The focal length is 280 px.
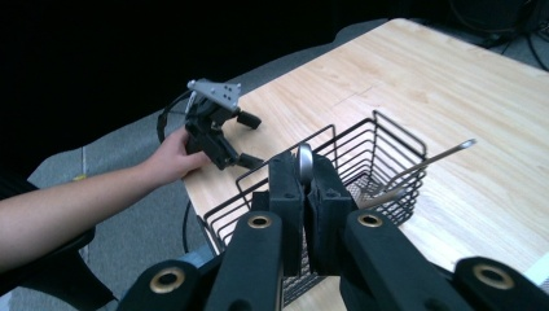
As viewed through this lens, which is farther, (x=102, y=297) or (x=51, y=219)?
(x=102, y=297)

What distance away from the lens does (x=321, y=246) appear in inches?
3.09

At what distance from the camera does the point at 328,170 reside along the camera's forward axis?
93 mm

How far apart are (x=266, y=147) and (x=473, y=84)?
0.365 metres

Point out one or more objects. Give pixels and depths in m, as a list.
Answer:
- metal utensil (304,161): 0.090 m

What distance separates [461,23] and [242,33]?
1142mm

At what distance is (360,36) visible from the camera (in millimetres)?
631

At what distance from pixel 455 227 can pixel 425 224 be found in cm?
3.2

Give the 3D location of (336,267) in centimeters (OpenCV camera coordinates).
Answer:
(1.8, 3.2, 8.0)

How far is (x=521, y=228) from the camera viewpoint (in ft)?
1.037

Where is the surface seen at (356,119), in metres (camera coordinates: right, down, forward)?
(0.139, -0.059, 0.473)

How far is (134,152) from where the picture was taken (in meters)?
1.500

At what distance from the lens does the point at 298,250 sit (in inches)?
3.11

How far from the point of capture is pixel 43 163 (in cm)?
156.9

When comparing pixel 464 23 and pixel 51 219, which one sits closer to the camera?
pixel 51 219

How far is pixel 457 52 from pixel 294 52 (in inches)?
45.59

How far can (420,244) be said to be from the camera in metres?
0.328

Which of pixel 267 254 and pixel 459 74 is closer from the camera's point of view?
pixel 267 254
